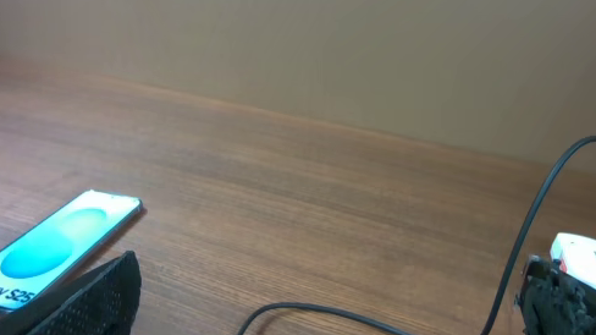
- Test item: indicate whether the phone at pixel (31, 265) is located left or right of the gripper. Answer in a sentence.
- The side of the gripper that the phone at pixel (31, 265) is on is the left.
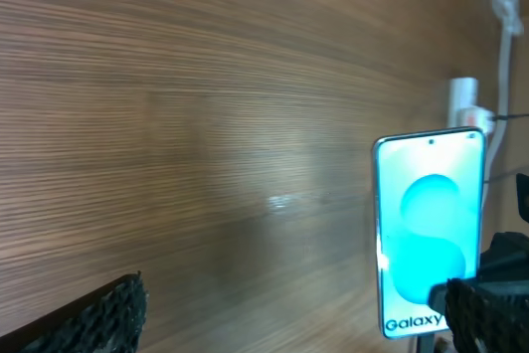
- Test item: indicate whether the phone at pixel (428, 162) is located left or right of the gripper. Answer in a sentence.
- The side of the gripper that the phone at pixel (428, 162) is on is the right.
